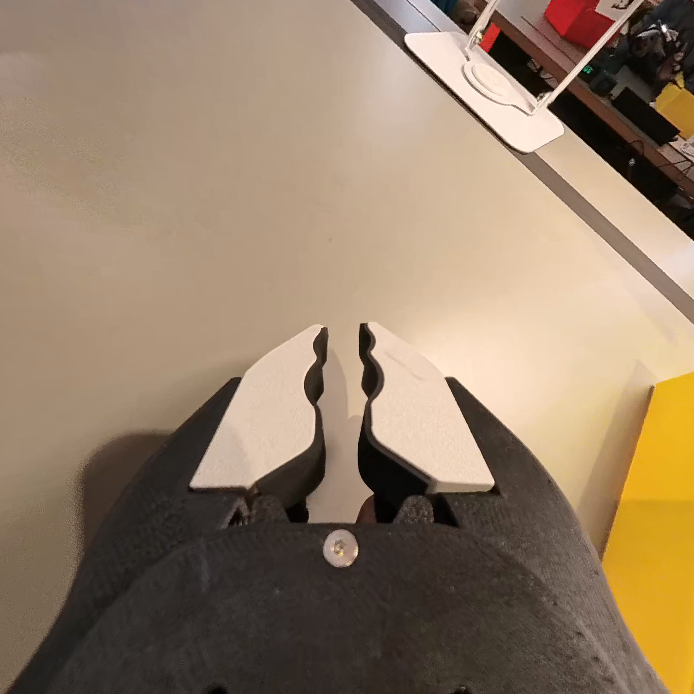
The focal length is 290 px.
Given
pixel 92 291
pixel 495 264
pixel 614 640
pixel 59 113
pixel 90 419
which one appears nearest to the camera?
pixel 614 640

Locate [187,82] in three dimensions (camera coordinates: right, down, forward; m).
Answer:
(-0.127, -0.210, 0.232)

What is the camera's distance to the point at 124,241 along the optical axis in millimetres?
167

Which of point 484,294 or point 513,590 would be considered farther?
point 484,294

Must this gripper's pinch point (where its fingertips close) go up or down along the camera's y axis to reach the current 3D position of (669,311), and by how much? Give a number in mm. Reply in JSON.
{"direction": "up", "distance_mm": 31}

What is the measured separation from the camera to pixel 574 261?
0.302m

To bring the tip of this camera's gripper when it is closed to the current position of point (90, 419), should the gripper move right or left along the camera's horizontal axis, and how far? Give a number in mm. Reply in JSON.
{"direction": "left", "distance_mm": 114}

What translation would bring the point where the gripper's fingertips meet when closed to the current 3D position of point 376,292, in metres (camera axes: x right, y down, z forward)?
(0.022, -0.030, 0.064)

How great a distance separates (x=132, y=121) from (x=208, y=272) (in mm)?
130

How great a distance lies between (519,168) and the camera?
344 mm

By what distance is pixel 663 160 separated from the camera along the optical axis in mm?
1065

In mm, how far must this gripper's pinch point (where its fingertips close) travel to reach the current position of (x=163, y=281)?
109

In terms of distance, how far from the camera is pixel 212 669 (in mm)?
38

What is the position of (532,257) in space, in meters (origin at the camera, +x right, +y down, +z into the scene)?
(0.179, -0.086, 0.282)

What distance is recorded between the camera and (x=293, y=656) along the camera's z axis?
0.128ft

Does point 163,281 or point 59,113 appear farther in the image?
point 59,113

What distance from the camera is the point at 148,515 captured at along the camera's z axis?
0.058 m

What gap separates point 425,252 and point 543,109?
1.299 ft

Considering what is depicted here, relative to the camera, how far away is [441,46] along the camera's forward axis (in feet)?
1.329

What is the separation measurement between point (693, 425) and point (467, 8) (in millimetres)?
4992

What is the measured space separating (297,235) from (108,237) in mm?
110

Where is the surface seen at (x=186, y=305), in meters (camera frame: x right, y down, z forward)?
(-0.090, -0.023, 0.164)

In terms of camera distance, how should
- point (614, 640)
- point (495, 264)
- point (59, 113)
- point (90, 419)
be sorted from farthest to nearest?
point (495, 264)
point (59, 113)
point (90, 419)
point (614, 640)

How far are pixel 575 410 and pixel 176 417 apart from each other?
269 mm

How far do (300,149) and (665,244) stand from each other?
0.481 metres

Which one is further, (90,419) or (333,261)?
(333,261)

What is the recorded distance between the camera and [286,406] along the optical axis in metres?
0.084
